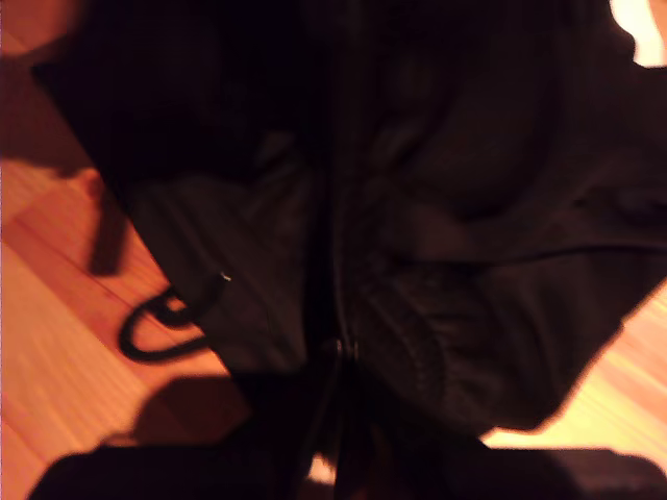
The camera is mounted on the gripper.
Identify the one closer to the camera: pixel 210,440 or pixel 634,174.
pixel 210,440
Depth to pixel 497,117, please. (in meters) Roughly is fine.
approximately 0.27 metres
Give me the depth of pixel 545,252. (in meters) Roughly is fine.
approximately 0.24 metres
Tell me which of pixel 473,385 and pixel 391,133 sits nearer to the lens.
pixel 473,385
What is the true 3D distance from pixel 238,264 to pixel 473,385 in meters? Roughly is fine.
approximately 0.13 metres
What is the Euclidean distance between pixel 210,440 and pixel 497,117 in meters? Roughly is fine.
approximately 0.22 metres
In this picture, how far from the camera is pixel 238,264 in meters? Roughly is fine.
approximately 0.24 metres
